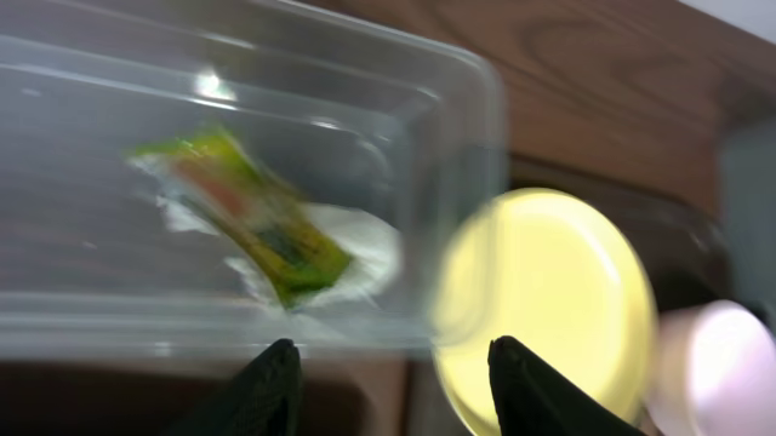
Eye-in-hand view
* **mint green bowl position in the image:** Mint green bowl not visible.
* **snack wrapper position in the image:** (243,218)
